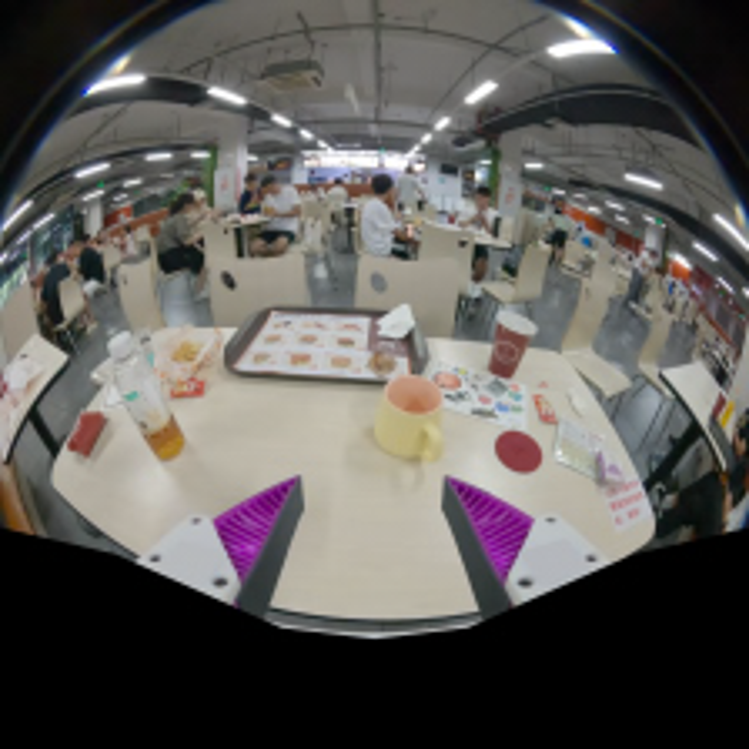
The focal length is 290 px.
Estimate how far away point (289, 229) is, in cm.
299.9
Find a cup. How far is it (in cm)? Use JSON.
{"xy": [409, 416], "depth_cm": 37.0}
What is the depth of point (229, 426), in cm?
44.0
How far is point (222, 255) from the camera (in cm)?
195.8
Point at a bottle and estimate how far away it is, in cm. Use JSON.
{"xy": [135, 379], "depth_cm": 27.9}
